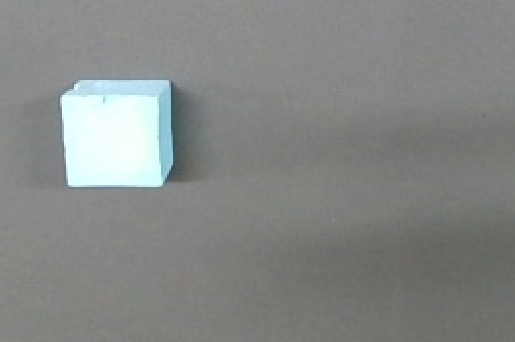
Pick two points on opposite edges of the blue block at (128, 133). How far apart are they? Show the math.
Actual span ~ 6.6 cm
Edge pixels: (65, 133), (172, 133)
Span in pixels = 172 - 65 = 107 px
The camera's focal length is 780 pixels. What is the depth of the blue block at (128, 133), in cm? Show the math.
Depth = focal length * actual span / span in pixels = 780 * 6.6 / 107 = 48.1 cm
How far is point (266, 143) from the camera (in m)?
0.54
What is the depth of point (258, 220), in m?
0.56
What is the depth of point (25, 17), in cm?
52.3
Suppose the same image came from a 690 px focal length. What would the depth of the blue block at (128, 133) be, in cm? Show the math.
Depth = focal length * actual span / span in pixels = 690 * 6.6 / 107 = 42.6 cm
